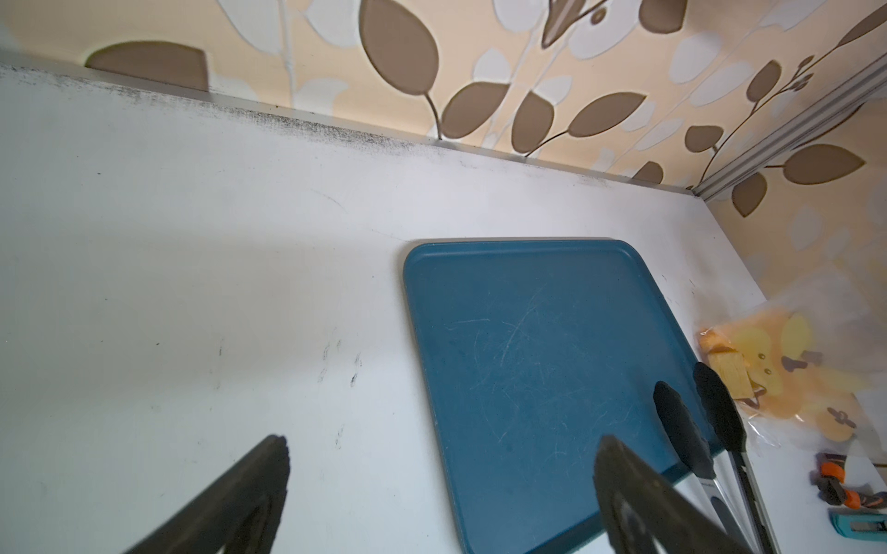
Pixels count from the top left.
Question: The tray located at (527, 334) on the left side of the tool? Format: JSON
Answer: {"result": false}

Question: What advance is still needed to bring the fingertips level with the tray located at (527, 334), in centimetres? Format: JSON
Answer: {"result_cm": 20.1}

